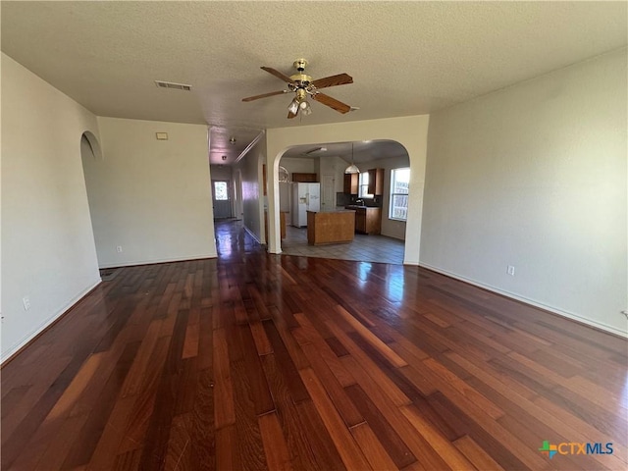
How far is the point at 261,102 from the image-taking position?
3.60 metres

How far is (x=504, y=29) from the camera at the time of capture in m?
2.04

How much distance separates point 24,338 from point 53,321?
0.40m

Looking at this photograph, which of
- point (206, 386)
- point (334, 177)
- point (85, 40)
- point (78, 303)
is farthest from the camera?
point (334, 177)

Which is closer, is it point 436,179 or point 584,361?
point 584,361

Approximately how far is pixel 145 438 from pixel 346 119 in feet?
15.5

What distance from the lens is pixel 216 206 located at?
42.8 feet

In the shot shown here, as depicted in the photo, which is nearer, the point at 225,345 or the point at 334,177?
the point at 225,345

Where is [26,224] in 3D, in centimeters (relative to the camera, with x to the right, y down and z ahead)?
(-270, -11, 243)

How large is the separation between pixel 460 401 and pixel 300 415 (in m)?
1.02

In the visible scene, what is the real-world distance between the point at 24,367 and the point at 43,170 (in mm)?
1938

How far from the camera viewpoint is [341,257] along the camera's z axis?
5.35m

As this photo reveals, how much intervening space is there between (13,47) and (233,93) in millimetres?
1892

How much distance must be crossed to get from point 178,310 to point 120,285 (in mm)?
1528

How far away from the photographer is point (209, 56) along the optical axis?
2.39 metres

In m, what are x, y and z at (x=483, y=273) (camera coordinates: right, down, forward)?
(2.36, 0.53, 3.61)

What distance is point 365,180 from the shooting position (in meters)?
8.90

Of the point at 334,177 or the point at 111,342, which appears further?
the point at 334,177

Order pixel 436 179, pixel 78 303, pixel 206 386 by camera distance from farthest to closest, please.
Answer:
pixel 436 179 → pixel 78 303 → pixel 206 386

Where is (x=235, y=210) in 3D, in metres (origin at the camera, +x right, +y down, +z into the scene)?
(-4.08, -1.29, 13.37)

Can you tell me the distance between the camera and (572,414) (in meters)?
1.56

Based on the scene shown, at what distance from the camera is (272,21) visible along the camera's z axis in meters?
1.92

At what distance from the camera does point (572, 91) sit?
2.60 metres
